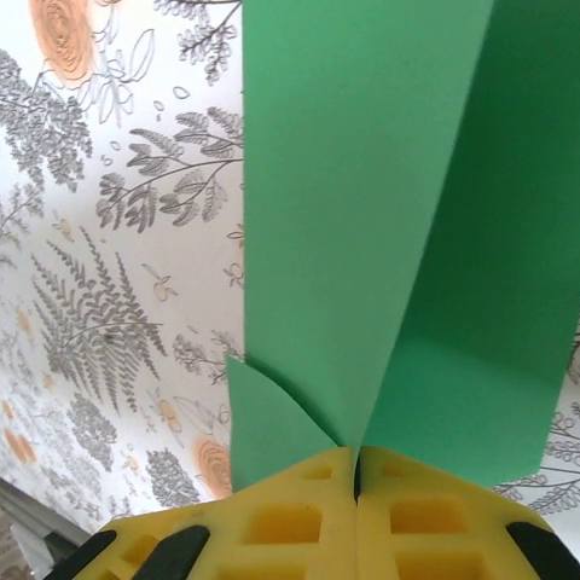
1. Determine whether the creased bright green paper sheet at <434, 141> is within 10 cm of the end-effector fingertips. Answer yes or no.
yes
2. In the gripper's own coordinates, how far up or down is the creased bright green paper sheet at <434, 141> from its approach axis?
up: 5.9 cm
